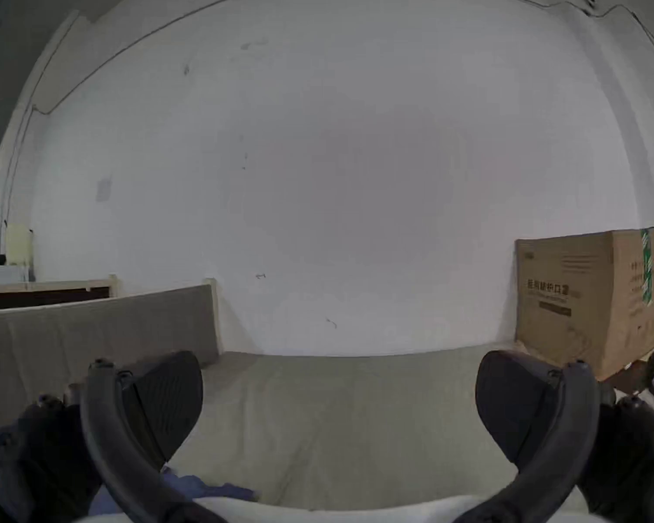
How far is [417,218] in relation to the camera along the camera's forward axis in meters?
1.038

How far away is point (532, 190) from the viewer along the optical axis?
3.072 ft

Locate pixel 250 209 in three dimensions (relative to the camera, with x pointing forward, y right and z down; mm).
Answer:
(1135, -368, -243)

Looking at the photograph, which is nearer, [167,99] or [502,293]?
[502,293]

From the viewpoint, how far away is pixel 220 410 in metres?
0.636

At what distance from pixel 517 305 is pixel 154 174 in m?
2.125

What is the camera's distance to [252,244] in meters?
1.140

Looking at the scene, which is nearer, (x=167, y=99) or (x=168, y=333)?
(x=168, y=333)

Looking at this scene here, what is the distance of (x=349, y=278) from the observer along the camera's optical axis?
1.087 meters

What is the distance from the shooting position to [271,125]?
1.111m

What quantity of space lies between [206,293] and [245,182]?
0.570 metres

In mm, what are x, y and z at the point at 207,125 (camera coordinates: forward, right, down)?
(1158, -690, -750)

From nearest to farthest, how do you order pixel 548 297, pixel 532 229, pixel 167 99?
pixel 548 297
pixel 532 229
pixel 167 99

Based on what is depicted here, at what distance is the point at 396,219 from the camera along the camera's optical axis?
3.450 ft

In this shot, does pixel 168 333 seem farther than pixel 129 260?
No

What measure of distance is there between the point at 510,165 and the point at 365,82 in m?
0.861

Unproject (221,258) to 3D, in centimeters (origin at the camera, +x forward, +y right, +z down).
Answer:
(116.2, -52.1, -0.8)

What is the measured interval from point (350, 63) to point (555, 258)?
1.355 meters

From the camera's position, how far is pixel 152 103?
1210 mm

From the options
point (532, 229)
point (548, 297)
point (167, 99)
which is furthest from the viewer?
point (167, 99)

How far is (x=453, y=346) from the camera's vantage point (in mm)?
1031

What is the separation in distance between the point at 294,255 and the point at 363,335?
476 mm

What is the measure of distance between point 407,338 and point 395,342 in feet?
0.193
